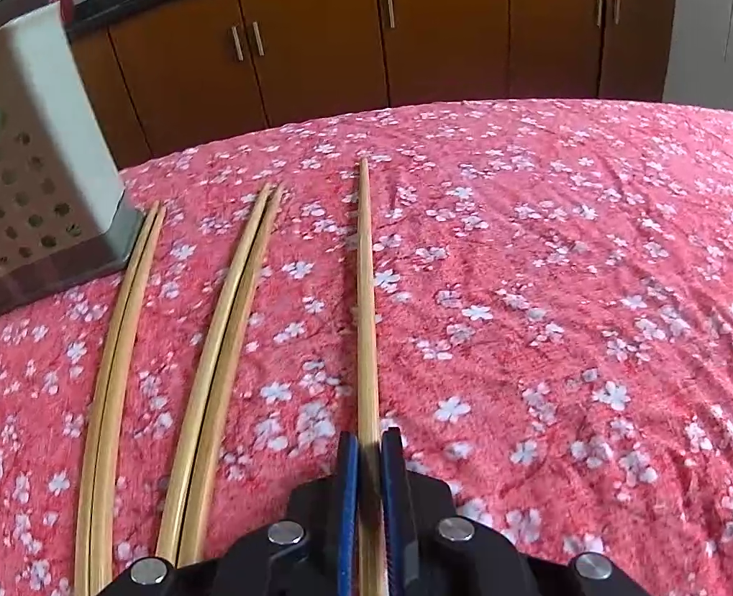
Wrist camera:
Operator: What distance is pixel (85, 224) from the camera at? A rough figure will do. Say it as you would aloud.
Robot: one hundred ninety-two millimetres
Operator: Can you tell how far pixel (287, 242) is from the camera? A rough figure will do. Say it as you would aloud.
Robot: two hundred nine millimetres
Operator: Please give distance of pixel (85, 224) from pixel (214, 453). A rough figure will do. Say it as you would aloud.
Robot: one hundred forty-three millimetres
